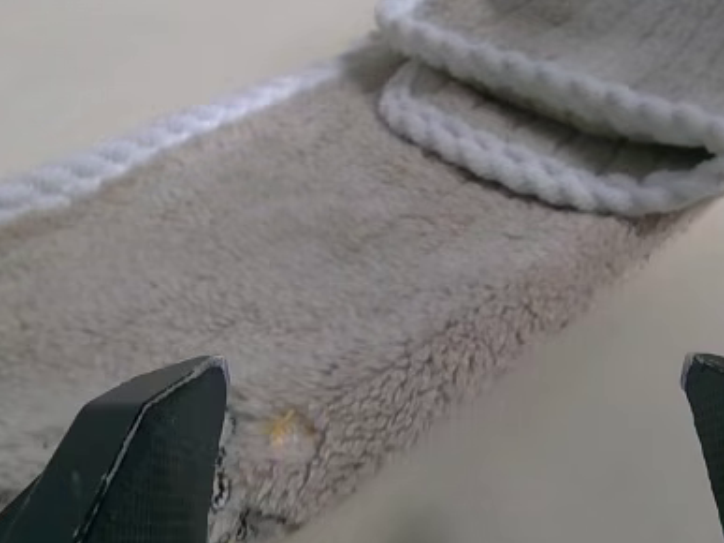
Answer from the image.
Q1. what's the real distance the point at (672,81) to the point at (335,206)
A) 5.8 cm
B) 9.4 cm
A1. B) 9.4 cm

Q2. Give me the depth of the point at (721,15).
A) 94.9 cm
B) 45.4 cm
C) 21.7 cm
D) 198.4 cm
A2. C) 21.7 cm

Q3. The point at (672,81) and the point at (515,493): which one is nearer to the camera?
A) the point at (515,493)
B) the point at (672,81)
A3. A) the point at (515,493)

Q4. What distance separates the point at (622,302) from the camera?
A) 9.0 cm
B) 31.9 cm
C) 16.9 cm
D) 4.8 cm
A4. C) 16.9 cm

